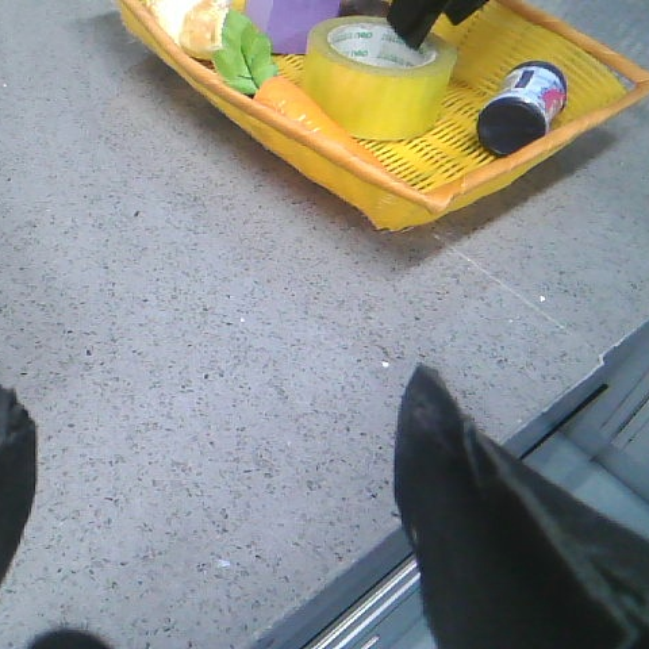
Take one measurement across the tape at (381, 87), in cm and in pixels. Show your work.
True size ≈ 10.4 cm
Edge pixels: (306, 57), (441, 101)
Apparent size = sqrt((441 - 306)^2 + (101 - 57)^2) = 142 px
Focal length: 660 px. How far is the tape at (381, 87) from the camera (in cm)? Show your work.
Depth = focal length * true size / apparent size = 660 * 10.4 / 142 = 48.3 cm
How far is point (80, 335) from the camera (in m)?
0.348
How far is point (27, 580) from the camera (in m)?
0.259
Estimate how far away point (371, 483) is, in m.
0.300
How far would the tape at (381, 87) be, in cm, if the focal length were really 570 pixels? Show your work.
Depth = focal length * true size / apparent size = 570 * 10.4 / 142 = 41.7 cm
